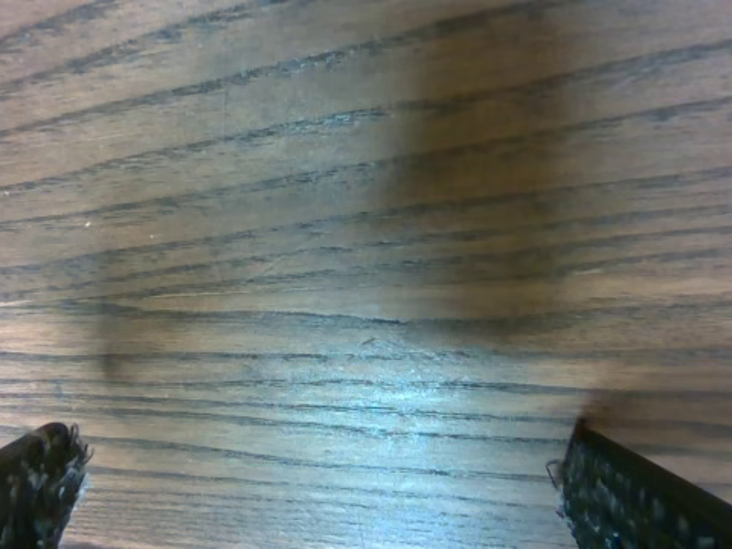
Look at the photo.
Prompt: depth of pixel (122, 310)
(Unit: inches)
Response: Depth: 3.8 inches.

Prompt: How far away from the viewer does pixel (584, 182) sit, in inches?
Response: Approximately 3.1 inches.

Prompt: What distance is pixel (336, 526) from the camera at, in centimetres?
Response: Depth: 11.4 centimetres.

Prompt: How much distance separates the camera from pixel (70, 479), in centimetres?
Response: I'd say 8.9 centimetres.

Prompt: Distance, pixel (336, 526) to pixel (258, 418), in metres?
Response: About 0.034 metres.

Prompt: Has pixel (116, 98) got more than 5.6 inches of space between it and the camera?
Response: No.

